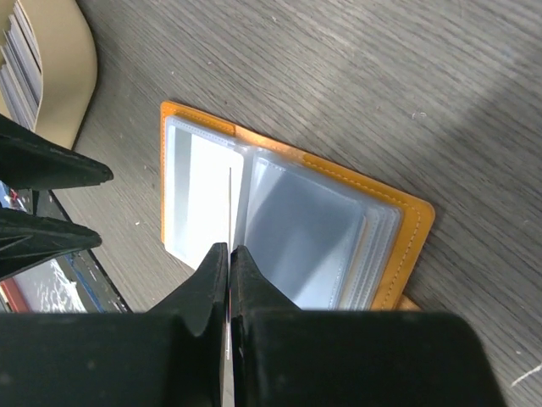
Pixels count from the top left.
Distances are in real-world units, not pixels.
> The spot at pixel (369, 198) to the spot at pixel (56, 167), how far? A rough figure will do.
7 inches
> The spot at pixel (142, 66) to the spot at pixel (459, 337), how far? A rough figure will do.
9 inches
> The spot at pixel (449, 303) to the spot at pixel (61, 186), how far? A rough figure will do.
9 inches
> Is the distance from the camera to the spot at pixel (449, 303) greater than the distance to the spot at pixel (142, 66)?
No
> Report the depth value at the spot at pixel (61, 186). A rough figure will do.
9 inches
